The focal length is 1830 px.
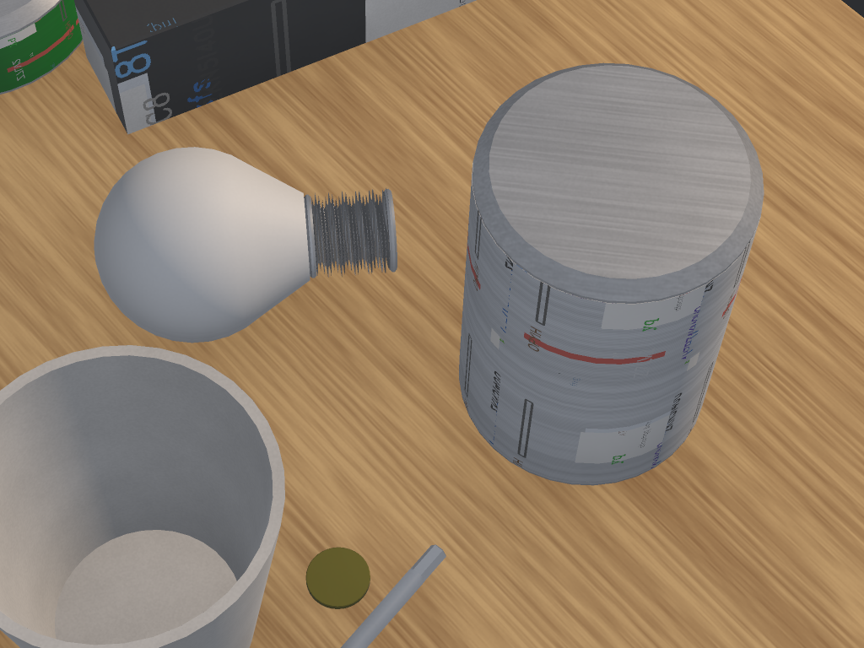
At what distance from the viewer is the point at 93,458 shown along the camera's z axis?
19.36 inches

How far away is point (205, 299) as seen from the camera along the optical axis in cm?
52.1

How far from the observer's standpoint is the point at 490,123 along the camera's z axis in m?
0.471

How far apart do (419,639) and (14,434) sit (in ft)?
0.419

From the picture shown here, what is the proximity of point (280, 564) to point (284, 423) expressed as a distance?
0.149 ft

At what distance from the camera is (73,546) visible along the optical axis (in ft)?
1.676

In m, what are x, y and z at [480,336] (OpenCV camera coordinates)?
(0.013, 0.003, 0.499)

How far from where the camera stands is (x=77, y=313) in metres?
0.564

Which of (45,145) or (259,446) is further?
(45,145)

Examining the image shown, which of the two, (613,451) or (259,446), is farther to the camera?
(613,451)

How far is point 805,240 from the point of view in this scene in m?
0.584

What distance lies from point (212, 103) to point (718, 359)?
0.613ft

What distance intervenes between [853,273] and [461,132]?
0.134 m

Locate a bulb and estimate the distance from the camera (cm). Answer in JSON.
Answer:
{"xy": [224, 242], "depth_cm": 51.7}

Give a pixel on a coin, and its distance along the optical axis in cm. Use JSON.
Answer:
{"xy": [337, 578], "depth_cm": 51.9}

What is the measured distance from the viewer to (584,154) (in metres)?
0.463

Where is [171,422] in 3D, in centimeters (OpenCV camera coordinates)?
(-6.8, 2.6, 48.2)

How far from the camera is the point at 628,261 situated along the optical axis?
1.466 ft

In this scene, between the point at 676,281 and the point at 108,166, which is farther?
the point at 108,166
